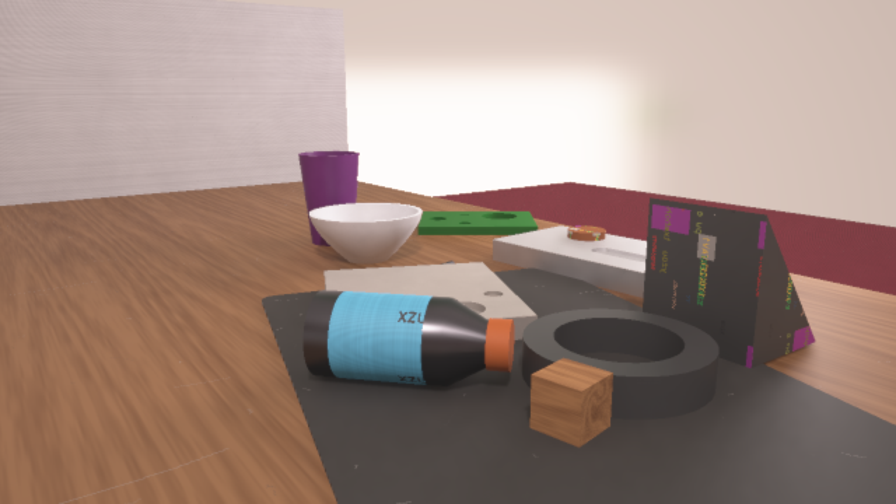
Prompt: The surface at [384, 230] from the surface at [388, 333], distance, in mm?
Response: 286 millimetres

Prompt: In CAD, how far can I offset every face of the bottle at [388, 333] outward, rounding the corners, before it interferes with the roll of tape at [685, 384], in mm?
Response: 6 millimetres

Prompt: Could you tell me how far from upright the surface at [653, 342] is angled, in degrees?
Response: 0°

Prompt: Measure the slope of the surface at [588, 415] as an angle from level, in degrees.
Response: 90°

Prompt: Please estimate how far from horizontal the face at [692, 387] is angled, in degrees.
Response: 90°

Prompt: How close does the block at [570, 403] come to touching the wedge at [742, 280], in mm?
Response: 127 millimetres

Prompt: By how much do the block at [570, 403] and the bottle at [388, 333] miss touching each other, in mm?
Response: 29 millimetres

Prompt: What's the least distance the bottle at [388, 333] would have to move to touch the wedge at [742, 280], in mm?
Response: 128 millimetres

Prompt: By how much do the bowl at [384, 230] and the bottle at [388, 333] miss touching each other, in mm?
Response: 220 millimetres

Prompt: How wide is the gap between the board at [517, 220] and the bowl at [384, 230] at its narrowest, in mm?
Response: 81 millimetres

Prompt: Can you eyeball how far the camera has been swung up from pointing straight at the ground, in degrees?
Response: 77°

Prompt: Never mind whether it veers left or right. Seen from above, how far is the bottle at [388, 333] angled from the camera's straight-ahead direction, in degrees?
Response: 78°

